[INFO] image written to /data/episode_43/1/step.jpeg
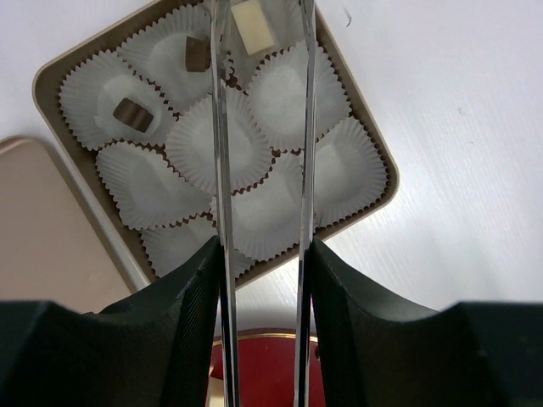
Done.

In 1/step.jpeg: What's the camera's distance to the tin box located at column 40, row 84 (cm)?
roughly 20.1 centimeters

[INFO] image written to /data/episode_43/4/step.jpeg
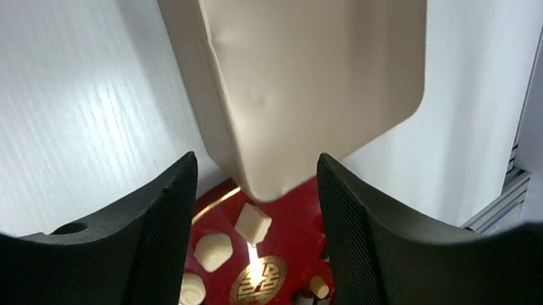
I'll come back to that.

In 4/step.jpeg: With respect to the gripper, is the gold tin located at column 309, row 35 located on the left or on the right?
right

